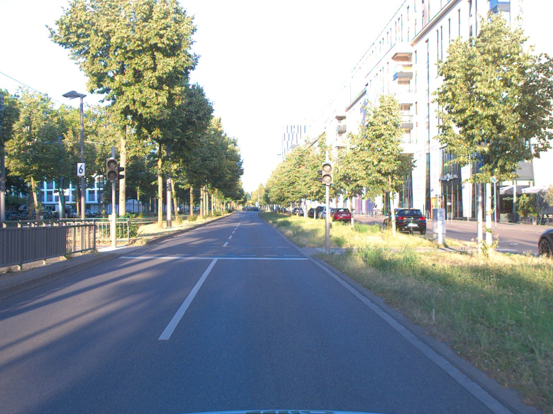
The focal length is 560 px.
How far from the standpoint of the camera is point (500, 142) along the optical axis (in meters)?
13.6

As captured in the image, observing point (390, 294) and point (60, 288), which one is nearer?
point (390, 294)

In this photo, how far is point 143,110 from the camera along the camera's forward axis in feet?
73.4

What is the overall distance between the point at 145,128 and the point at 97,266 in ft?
42.7

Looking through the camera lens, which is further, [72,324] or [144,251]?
[144,251]

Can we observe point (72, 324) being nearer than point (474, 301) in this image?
Yes

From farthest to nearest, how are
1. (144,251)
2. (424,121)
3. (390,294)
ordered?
(424,121) → (144,251) → (390,294)

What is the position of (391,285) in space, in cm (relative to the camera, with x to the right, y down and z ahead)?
(211, 137, 1031)

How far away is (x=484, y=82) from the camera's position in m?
14.4

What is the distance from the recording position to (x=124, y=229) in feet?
77.3

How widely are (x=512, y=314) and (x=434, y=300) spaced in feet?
5.44

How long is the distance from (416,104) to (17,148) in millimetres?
42882

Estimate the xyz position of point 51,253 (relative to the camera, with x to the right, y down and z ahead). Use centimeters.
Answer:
(-543, 106, 1331)

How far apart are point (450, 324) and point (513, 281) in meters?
3.75

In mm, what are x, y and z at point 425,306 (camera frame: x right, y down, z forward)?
(2141, 1366, 8100)

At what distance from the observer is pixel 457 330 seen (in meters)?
6.57

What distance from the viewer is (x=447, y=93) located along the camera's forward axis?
14495 millimetres

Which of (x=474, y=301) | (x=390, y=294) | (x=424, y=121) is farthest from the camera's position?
(x=424, y=121)

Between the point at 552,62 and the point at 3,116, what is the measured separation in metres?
32.2

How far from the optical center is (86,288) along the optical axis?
34.8 feet

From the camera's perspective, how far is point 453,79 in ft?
47.0

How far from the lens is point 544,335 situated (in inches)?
238

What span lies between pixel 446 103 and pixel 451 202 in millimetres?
41471
